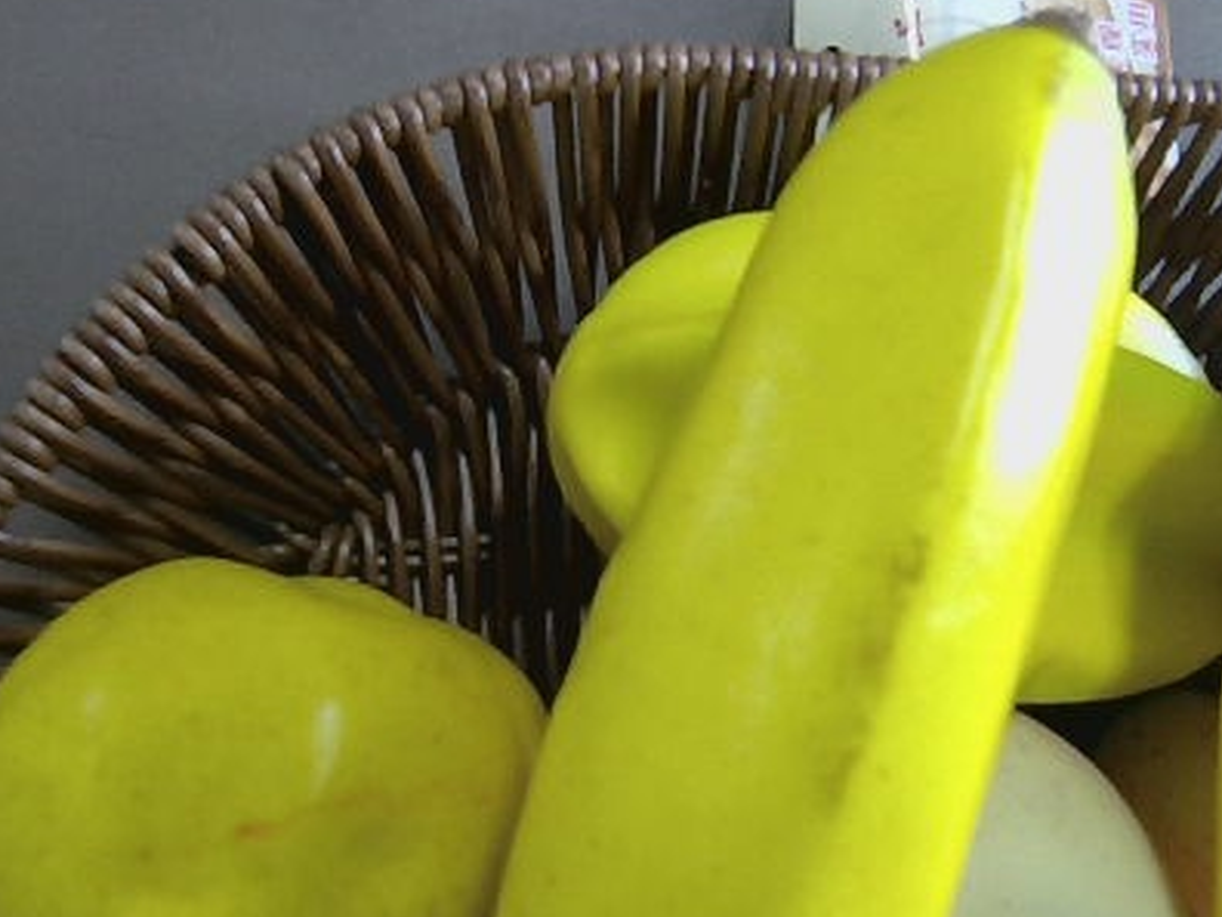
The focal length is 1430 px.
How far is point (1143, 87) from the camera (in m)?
0.213
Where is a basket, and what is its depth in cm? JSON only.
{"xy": [307, 384], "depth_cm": 21.2}
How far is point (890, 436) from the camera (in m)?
0.116
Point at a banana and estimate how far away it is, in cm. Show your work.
Position in the image: (766, 757)
Edge pixels: (607, 563), (1014, 680)
Size in the image = √((1014 - 607)² + (680 - 563)²) = 423 px
True size ≈ 3.6 cm
Distance from the camera = focal length · true size / size in the image = 1430 · 3.6 / 423 = 12.2 cm
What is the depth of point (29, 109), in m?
0.233
